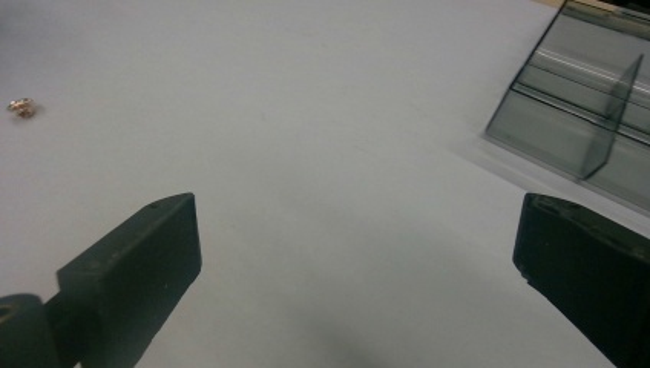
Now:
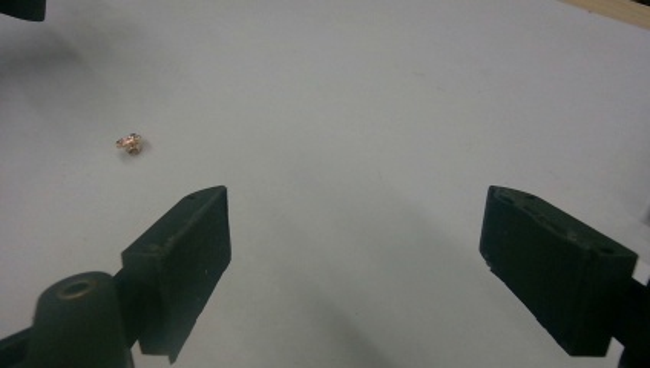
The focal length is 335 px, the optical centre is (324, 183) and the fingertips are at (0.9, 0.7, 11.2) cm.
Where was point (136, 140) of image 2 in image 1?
[28, 103]
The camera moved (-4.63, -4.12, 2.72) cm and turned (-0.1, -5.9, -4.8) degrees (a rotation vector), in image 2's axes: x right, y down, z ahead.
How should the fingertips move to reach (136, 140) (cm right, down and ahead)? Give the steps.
In image 1: (28, 103)
Lens distortion: small
Without the rotation = (28, 103) rotated by (0.1, 5.9, 4.8) degrees = (91, 87)
Shift in y = 87 - 140 = -53 px
Pixels from centre = 87 - 183 = -96 px
Depth = (focal length × move down - pixels from centre × move ahead) / shift = (335 × (-4.12) - (-96) × 2.72) / (-53) = (-1380.2 - (-261.12)) / (-53) = -1119.08 / (-53) = 21.1 cm
Right of the camera = (x - centre x) × depth / focal length = (136 - 324) × 21.1 / 335 = -11.8 cm
Down from the camera = (y - centre y) × depth / focal length = (140 - 183) × 21.1 / 335 = -2.7 cm
Offset = (right, down, depth) - fingertips = (-11.8, -2.7, 21.1) - (0.9, 0.7, 11.2) = (-12.7, -3.4, 9.9) cm
Between the fingers? no
